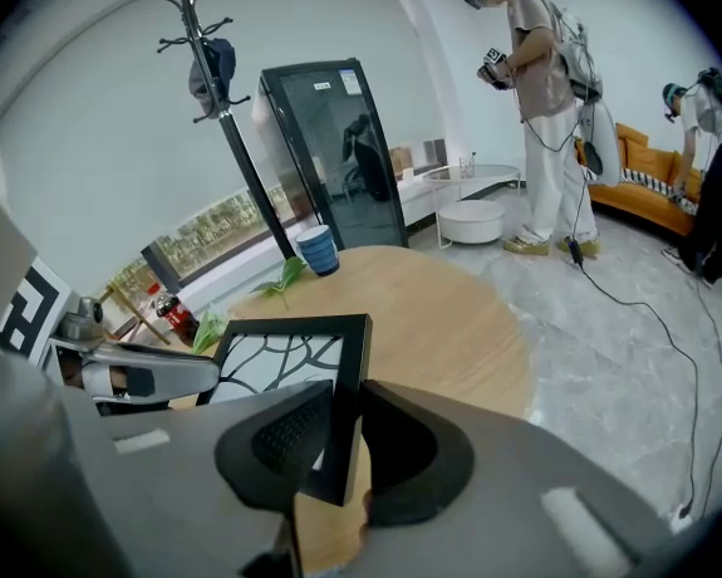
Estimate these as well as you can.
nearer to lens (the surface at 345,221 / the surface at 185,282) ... the surface at 345,221
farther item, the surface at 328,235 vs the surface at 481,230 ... the surface at 481,230
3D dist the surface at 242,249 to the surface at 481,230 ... 55.4 inches
